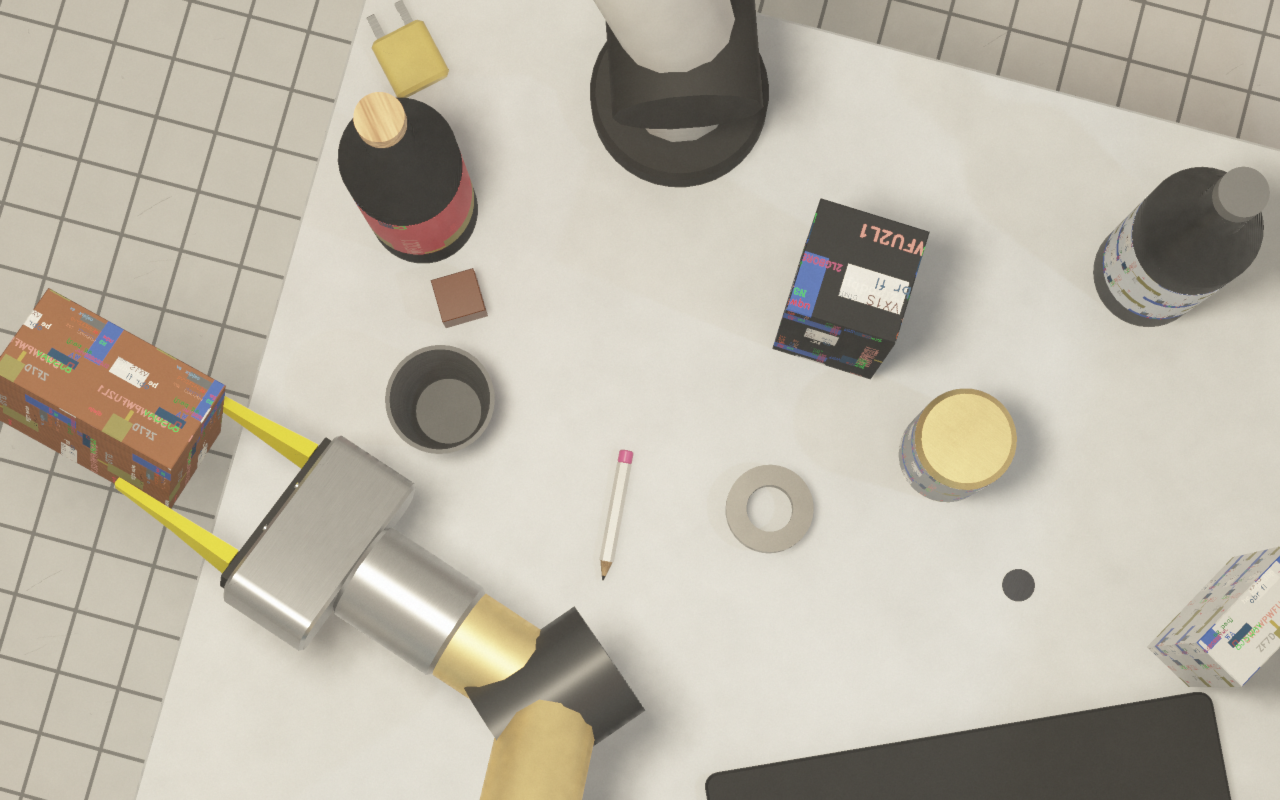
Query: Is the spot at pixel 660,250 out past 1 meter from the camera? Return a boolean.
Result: True
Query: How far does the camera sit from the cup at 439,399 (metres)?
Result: Around 1.82 meters
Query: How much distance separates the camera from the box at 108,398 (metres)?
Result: Around 1.60 meters
